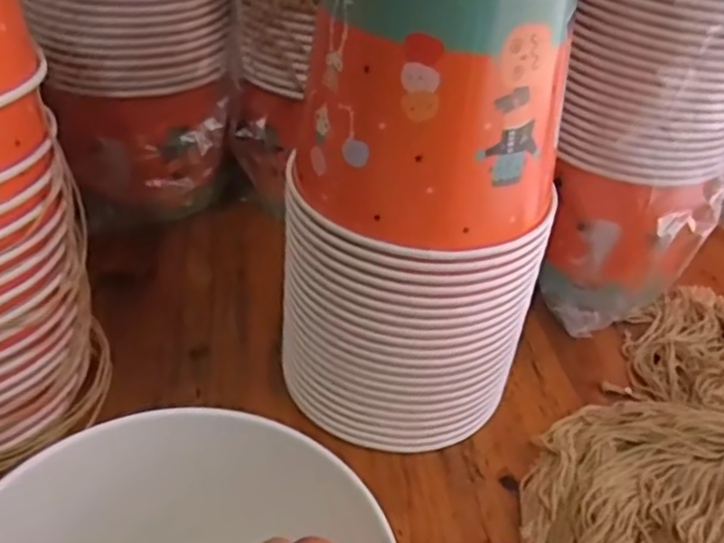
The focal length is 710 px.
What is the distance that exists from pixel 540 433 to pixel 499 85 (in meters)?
0.259

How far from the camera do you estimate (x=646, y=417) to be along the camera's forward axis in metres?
0.476

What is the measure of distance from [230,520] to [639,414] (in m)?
0.297

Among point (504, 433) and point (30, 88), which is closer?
point (30, 88)

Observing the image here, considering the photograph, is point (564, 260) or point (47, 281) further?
point (564, 260)

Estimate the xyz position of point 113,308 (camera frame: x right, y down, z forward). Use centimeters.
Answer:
(-19.5, 2.8, 57.3)

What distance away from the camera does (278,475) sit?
325 mm

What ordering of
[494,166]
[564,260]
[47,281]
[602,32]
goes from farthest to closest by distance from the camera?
[564,260], [602,32], [47,281], [494,166]

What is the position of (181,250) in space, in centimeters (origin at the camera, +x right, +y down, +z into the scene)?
(-15.8, -1.9, 63.2)

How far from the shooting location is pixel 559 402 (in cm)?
51.9

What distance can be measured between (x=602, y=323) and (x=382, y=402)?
23.5cm

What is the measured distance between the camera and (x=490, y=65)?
1.075ft

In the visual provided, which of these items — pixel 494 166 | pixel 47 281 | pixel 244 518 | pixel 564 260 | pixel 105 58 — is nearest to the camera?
pixel 244 518

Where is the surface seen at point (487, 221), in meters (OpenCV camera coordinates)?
(0.067, -0.027, 0.373)

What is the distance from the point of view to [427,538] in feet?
1.409

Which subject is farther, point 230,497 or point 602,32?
point 602,32

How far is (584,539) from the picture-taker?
40.9 centimetres

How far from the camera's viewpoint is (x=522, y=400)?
20.40 inches

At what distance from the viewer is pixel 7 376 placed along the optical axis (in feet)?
1.415

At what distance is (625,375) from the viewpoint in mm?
548

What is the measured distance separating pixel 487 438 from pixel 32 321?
0.299 meters

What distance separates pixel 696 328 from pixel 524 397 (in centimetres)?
17.5

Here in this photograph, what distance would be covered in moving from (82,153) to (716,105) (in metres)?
0.502
